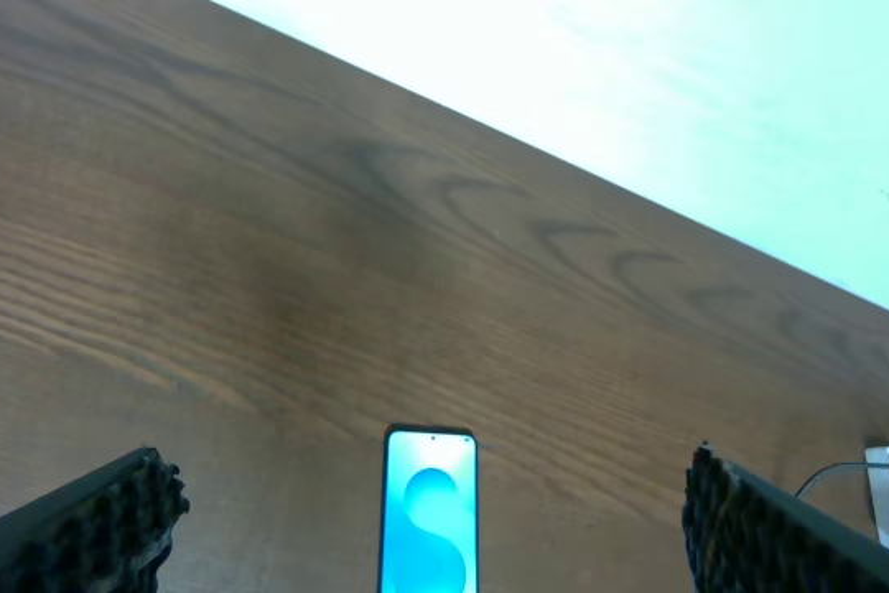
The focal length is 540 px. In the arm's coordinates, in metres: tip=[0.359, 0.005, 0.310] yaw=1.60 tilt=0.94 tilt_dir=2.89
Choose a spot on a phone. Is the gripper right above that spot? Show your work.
Phone: at (427, 559)
Where the gripper would land: (266, 523)
Error right in the picture ≈ 0.114 m
Error up in the picture ≈ -0.021 m
Picture right, in the arm's axes = (cos(yaw), sin(yaw)) = (cos(1.60), sin(1.60)) = (-0.029, 1.000)
Picture up, in the arm's axes = (-sin(yaw), cos(yaw)) = (-1.000, -0.029)
Move = error right * picture right + error up * picture up = 0.114 * (-0.029, 1.000) + (-0.021) * (-1.000, -0.029) = (0.018, 0.115) m
New position = tip + move = (0.359, 0.005) + (0.018, 0.115) = (0.377, 0.120) m
Length of the move = sqrt(0.018^2 + 0.115^2) = 0.116 m
Lined up (within 0.02 m)? 0.116 >= 0.02, so no
